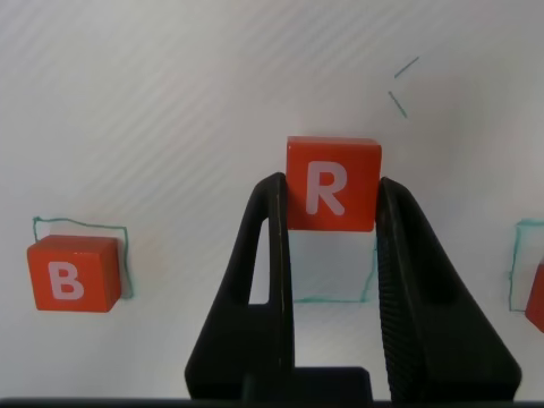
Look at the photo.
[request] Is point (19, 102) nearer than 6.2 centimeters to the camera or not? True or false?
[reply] false
